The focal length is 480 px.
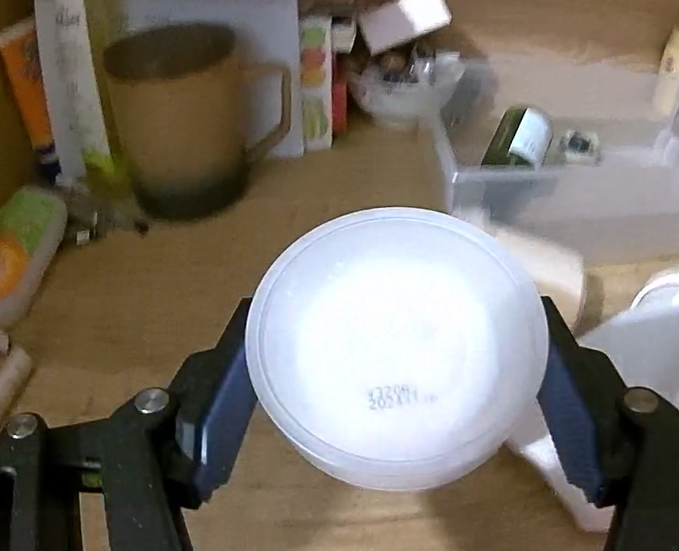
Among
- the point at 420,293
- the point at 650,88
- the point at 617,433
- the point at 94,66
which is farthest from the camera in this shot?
the point at 650,88

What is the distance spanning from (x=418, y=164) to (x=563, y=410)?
302 millimetres

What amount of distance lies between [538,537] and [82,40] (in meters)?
0.367

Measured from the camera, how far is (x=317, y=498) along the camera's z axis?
0.607 ft

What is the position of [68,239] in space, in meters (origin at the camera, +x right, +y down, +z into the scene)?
(-0.191, -0.017, 0.298)

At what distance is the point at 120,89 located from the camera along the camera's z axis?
0.806ft

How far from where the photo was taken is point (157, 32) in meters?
0.279

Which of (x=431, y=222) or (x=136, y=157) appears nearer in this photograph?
(x=431, y=222)

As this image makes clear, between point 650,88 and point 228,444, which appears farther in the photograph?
point 650,88

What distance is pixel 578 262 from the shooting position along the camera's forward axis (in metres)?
0.204

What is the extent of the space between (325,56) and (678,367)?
0.304 metres

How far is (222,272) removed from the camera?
0.282 m

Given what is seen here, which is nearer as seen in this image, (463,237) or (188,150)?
(463,237)

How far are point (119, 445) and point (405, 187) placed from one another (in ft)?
0.980

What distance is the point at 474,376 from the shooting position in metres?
0.090

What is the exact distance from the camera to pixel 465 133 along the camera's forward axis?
1.231 ft

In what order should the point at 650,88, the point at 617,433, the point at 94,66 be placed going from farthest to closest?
the point at 650,88 > the point at 94,66 > the point at 617,433

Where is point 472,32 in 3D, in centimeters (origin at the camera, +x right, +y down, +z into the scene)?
(12.9, -23.7, 41.3)

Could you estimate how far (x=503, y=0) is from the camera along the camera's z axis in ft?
1.274

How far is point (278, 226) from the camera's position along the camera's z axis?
313mm

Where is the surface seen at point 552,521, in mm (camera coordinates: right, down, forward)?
(83, 107, 167)

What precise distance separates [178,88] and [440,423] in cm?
23.4
